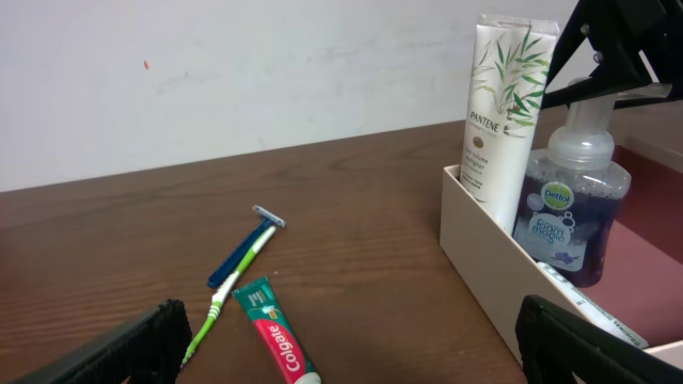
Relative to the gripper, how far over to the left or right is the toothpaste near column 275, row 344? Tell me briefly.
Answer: 5.1 centimetres left, approximately.
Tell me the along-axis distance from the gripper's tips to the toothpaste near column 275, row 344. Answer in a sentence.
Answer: The toothpaste near column 275, row 344 is 11.3 centimetres ahead.
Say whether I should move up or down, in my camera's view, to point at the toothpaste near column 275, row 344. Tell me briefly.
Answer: Down, as the camera sees it.
